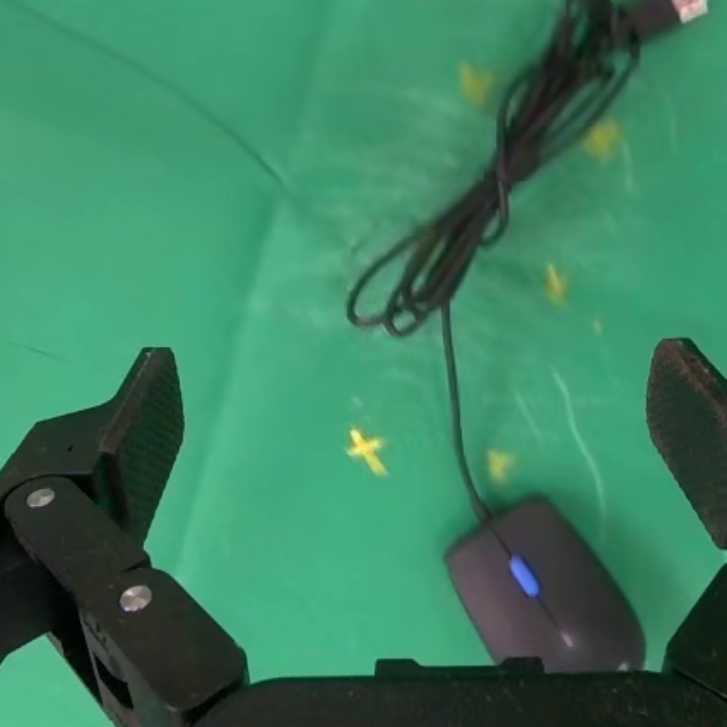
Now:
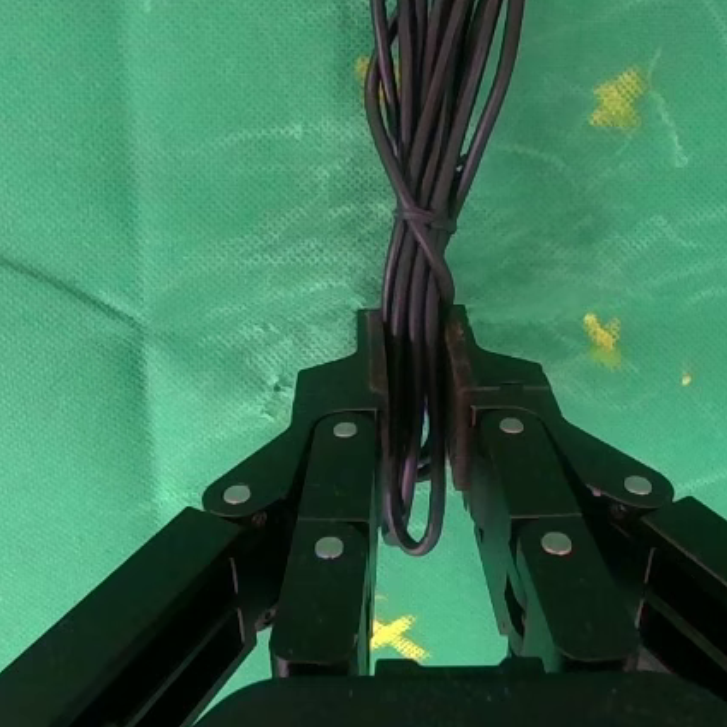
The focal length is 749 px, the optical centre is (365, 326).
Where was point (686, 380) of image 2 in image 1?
[598, 328]
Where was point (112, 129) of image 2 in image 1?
[307, 59]
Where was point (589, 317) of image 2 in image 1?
[550, 266]
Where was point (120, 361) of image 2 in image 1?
[261, 203]
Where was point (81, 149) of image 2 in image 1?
[285, 65]
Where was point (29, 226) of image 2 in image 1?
[237, 101]
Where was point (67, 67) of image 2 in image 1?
[295, 14]
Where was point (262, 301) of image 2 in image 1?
[360, 193]
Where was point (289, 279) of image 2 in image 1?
[381, 184]
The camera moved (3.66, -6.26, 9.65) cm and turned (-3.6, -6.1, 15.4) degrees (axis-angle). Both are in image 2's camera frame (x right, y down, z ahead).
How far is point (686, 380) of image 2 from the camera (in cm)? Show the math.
Same point in image 1: (598, 328)
Lens distortion: small
With the camera's turn undone = (598, 328) rotated by (3.6, 6.1, -15.4) degrees = (674, 205)
Disparity in y = 205 - 380 = -175 px
Pixels from centre = 205 - 326 = -121 px
Depth = (focal length × move down - pixels from centre × move ahead) / disparity = (749 × (-6.26) - (-121) × 9.65) / (-175) = (-4688.74 - (-1167.65)) / (-175) = -3521.09 / (-175) = 20.1 cm
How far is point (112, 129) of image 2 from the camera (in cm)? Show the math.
Same point in image 1: (307, 59)
Lens distortion: small
With the camera's turn undone = (307, 59) rotated by (3.6, 6.1, -15.4) degrees = (309, 22)
Disparity in x = 309 - 112 = 197 px
Pixels from centre = 309 - 365 = -56 px
Depth = (focal length × move right - pixels from centre × move ahead) / disparity = (749 × 3.66 - (-56) × 9.65) / 197 = (2741.34 - (-540.4)) / 197 = 3281.74 / 197 = 16.7 cm
